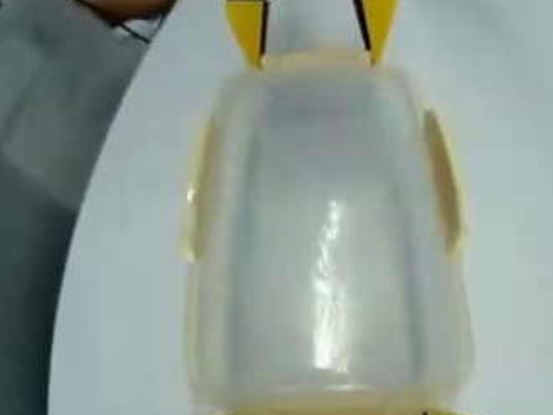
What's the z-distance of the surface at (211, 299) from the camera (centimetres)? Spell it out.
nineteen centimetres
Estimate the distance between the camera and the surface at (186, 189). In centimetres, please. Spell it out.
twenty-six centimetres
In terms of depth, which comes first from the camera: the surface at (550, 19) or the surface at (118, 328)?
the surface at (118, 328)
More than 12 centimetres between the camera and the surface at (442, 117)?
yes
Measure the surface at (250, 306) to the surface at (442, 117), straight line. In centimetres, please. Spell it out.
twenty-one centimetres
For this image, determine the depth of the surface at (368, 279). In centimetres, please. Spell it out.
seventeen centimetres
